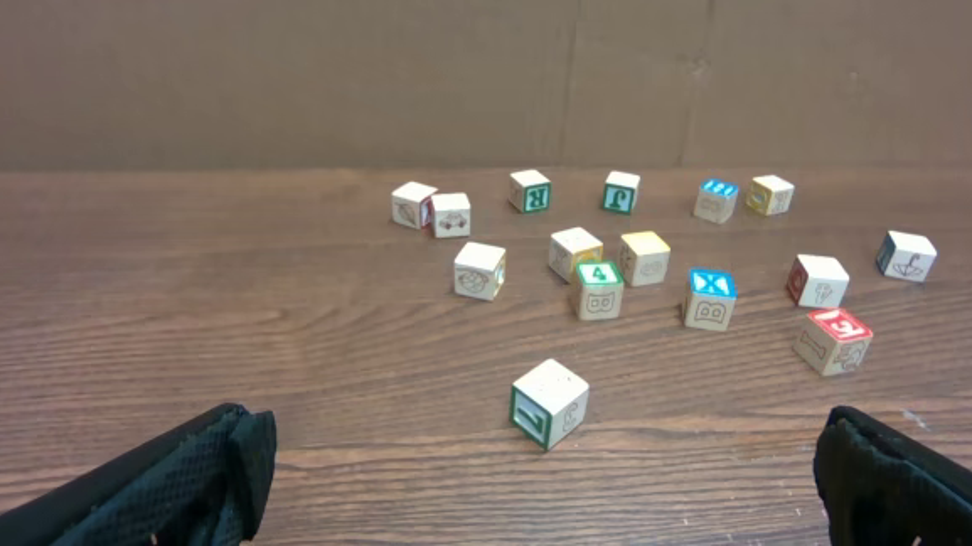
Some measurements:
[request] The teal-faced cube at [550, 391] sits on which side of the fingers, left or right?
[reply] Right
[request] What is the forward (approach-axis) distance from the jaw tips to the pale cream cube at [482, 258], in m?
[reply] 0.283 m
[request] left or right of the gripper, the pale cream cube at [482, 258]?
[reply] Left
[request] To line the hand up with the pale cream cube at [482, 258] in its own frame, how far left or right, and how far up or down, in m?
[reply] 0.030 m left, then 0.113 m down
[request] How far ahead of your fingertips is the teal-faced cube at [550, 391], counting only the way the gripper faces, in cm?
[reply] 15.5 cm
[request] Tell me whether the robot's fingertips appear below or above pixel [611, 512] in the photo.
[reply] Above
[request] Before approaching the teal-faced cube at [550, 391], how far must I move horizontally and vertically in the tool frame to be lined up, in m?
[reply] 0.014 m right, then 0.126 m down
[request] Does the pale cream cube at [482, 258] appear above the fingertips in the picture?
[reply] Yes
